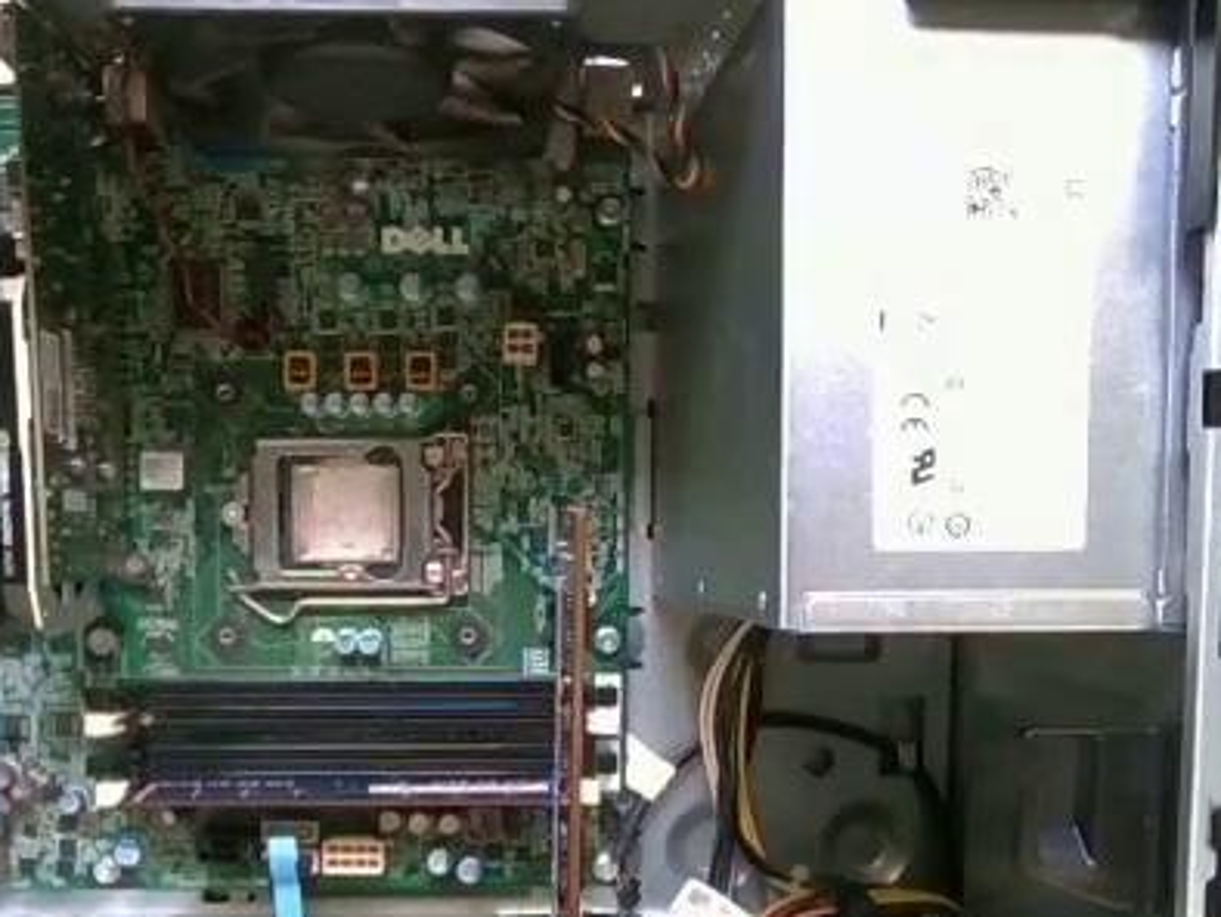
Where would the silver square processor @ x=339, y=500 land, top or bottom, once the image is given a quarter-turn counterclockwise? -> bottom
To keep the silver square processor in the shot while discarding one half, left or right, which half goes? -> right
